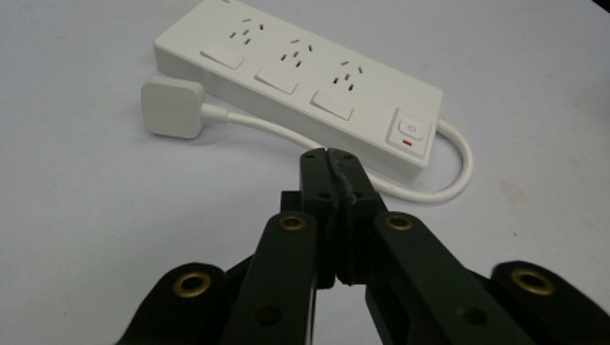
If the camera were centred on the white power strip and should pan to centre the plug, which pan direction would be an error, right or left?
right
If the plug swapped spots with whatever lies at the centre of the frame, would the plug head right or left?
right
